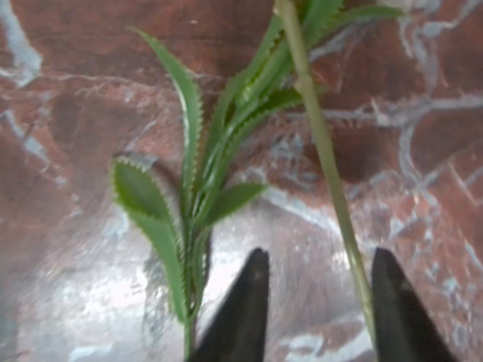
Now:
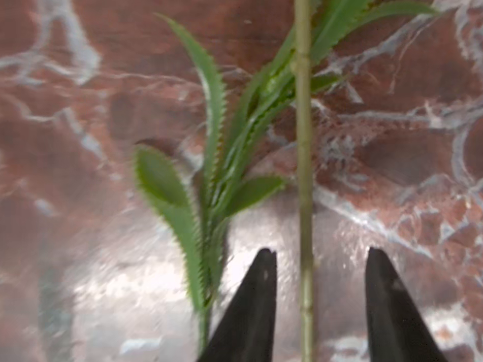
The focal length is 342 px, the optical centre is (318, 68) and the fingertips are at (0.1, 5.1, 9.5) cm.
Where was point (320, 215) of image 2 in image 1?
[271, 214]
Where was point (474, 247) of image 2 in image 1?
[424, 241]
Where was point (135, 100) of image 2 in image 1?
[80, 102]
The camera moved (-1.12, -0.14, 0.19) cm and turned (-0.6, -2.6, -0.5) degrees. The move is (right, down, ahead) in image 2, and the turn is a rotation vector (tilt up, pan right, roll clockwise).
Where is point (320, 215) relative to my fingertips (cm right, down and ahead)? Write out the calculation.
In image 1: (271, 214)
Lens distortion: small
With the camera's turn undone = (271, 214) rotated by (0.6, 2.6, 0.5) degrees = (286, 209)
Disparity in x = 286 − 320 = -34 px
Pixels from centre = 286 − 318 = -32 px
Depth = (focal length × move right − pixels from centre × move ahead) / disparity = (342 × (-1.12) − (-32) × 0.19) / (-34) = (-383.04 − (-6.08)) / (-34) = -376.96 / (-34) = 11.1 cm
Right of the camera ≈ 0.1 cm
Down from the camera ≈ 4.4 cm
From the fingertips = (right, down, depth) − fingertips = (0.1, 4.4, 11.1) − (0.1, 5.1, 9.5) = (0.0, -0.7, 1.6) cm
Is that point where the fingertips would close? no
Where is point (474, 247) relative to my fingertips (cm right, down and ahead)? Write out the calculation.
In image 1: (424, 241)
Lens distortion: small
With the camera's turn undone = (424, 241) rotated by (0.6, 2.6, 0.5) degrees = (439, 240)
Disparity in x = 439 − 474 = -35 px
Pixels from centre = 439 − 318 = 121 px
Depth = (focal length × move right − pixels from centre × move ahead) / disparity = (342 × (-1.12) − 121 × 0.19) / (-35) = (-383.04 − 22.99) / (-35) = -406.03 / (-35) = 11.6 cm
Right of the camera ≈ 5.3 cm
Down from the camera ≈ 5.7 cm
From the fingertips = (right, down, depth) − fingertips = (5.3, 5.7, 11.6) − (0.1, 5.1, 9.5) = (5.2, 0.6, 2.1) cm
Is that point where the fingertips would close? no
